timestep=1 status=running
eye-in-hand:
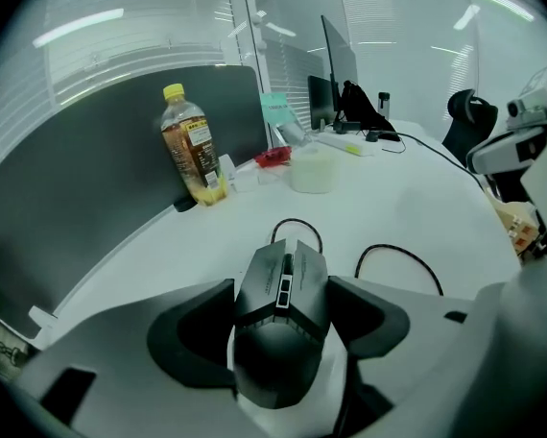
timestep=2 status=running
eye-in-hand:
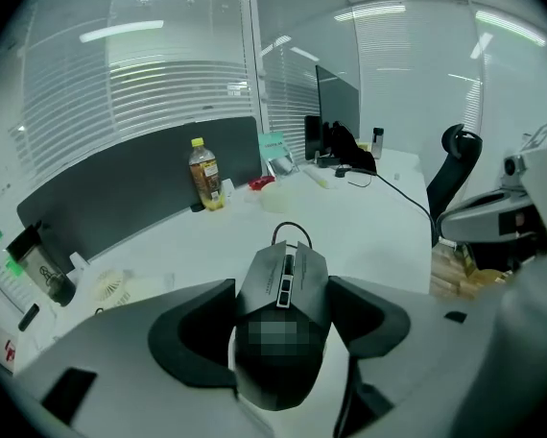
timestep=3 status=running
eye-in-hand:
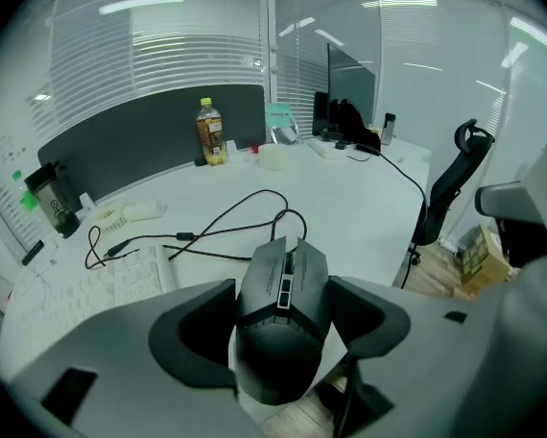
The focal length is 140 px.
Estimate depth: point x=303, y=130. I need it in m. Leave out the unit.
0.684
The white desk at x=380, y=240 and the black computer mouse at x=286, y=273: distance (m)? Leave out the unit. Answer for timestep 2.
0.246
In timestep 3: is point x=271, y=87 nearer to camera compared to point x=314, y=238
No
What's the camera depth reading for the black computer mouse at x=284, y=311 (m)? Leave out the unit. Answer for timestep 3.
0.091
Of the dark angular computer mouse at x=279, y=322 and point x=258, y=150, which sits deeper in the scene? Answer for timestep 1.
point x=258, y=150
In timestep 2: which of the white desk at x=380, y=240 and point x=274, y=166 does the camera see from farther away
point x=274, y=166
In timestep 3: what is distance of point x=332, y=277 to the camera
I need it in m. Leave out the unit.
0.099
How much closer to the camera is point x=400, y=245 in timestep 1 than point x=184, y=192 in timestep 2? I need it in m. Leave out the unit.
0.269
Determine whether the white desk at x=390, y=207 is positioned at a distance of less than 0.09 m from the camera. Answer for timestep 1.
No
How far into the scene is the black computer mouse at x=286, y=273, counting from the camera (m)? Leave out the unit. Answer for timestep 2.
0.110
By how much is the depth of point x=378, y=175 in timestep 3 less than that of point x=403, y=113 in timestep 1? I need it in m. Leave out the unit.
0.466
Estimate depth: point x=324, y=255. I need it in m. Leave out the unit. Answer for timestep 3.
0.120
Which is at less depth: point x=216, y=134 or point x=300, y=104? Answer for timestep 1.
point x=216, y=134
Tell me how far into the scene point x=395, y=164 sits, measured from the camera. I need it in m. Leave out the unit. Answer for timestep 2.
0.656
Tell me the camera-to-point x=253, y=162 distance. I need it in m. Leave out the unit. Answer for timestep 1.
0.372
